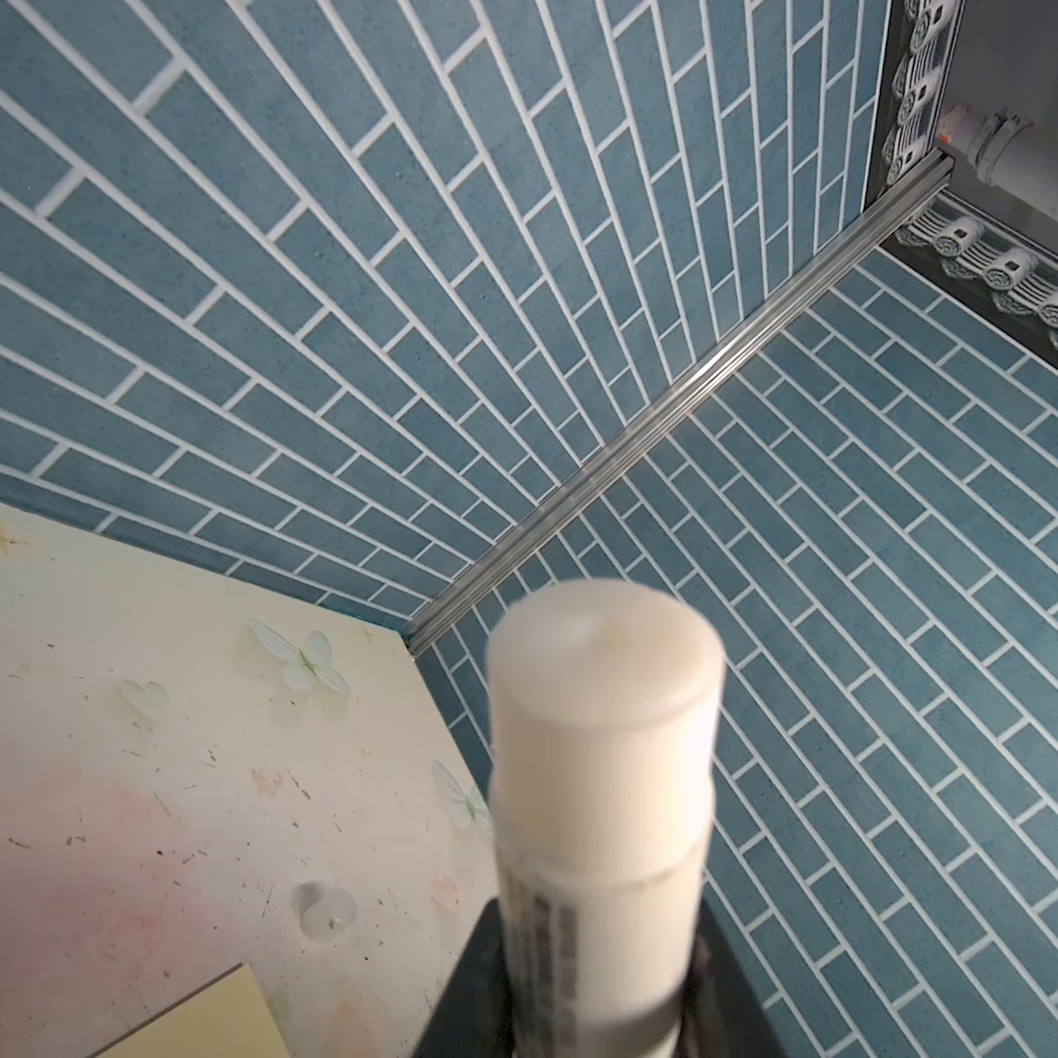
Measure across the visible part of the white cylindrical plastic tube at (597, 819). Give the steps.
Actual span ~ 2.2 cm
Edges: (495, 819), (712, 819)
Apparent span = 712 - 495 = 217 px
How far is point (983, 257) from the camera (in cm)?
75.1
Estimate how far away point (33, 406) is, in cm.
41.3
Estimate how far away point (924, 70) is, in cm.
67.4
